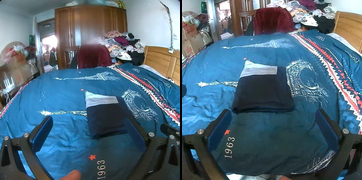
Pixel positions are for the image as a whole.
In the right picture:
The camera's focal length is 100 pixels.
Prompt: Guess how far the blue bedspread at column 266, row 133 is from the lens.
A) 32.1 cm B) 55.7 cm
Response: A) 32.1 cm

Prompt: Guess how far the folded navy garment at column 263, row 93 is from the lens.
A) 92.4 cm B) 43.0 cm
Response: B) 43.0 cm

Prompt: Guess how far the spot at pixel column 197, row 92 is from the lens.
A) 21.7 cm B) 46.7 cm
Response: B) 46.7 cm

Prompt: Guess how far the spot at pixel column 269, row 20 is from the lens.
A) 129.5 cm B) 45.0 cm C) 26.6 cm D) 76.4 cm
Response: A) 129.5 cm

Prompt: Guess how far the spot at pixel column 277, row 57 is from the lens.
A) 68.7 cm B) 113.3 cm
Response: A) 68.7 cm

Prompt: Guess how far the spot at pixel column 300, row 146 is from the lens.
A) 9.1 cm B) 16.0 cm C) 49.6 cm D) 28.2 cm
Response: D) 28.2 cm

